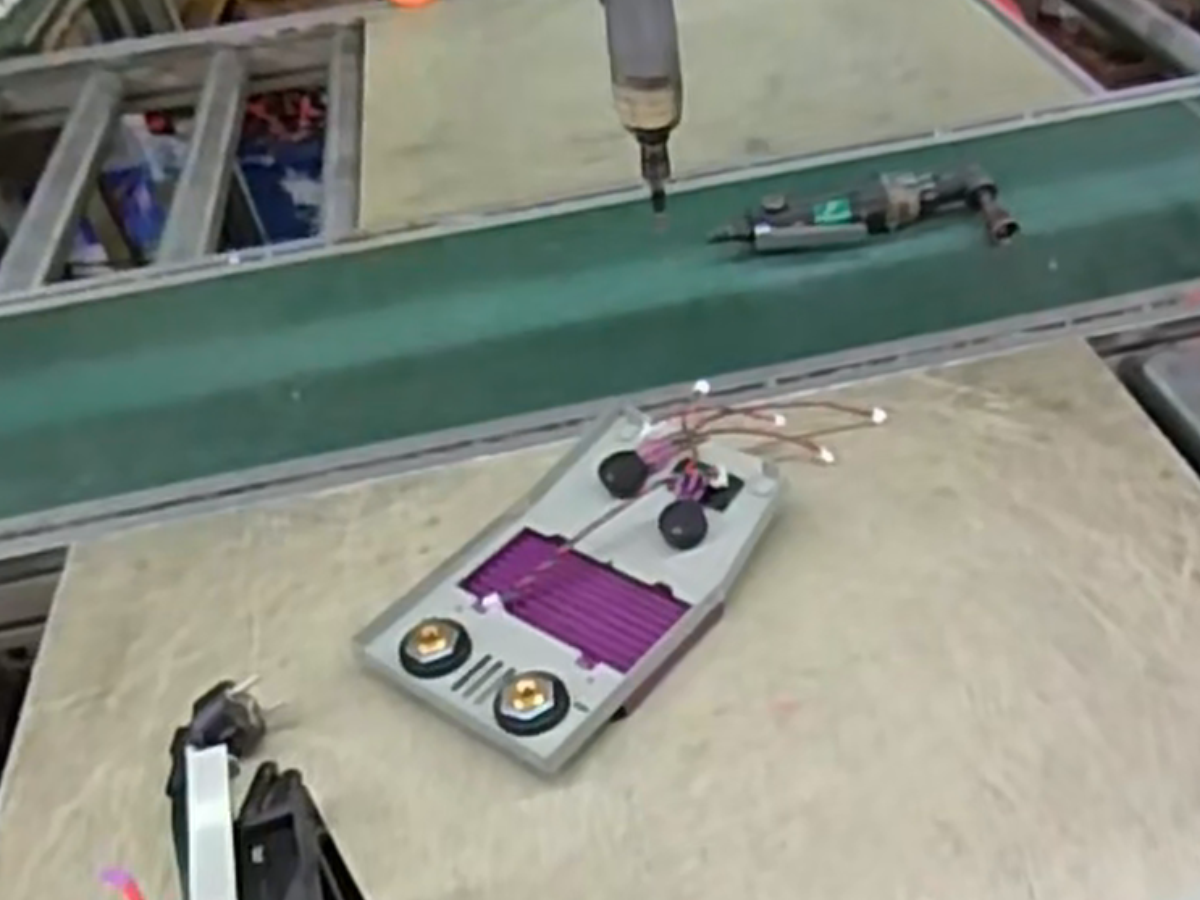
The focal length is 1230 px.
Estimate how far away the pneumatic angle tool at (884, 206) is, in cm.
100.0
